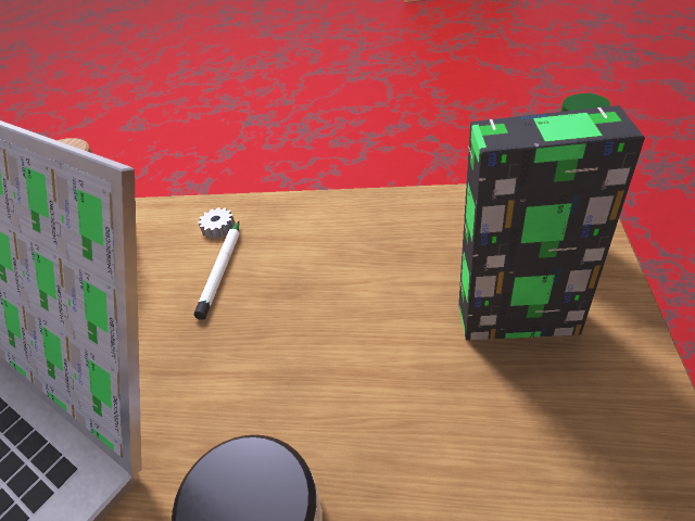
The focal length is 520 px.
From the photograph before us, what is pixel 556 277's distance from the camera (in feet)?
1.162

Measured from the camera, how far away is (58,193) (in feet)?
0.961

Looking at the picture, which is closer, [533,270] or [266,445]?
[266,445]

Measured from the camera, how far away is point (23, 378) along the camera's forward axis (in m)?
0.394

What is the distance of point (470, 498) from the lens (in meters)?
0.318

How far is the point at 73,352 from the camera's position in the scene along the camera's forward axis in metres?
0.333

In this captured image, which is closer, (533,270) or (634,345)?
(533,270)

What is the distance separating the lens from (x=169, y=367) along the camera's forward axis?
1.342 ft

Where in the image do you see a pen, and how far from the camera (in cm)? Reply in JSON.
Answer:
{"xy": [216, 274], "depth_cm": 46.8}

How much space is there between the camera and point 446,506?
12.44 inches

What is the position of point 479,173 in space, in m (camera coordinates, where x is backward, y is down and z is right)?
(-0.298, -0.049, 0.073)

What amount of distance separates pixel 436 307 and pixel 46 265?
11.38 inches

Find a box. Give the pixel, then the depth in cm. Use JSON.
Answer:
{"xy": [541, 218], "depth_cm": 32.0}

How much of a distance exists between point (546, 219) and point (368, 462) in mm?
188

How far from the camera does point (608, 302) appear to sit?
16.37 inches

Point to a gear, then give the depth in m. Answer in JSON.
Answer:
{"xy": [216, 223], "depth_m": 0.521}

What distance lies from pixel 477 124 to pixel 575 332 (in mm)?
181

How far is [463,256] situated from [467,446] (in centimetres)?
12.9

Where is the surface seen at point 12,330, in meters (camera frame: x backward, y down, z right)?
(-0.380, 0.054, -0.258)

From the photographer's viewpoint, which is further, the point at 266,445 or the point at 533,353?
the point at 533,353
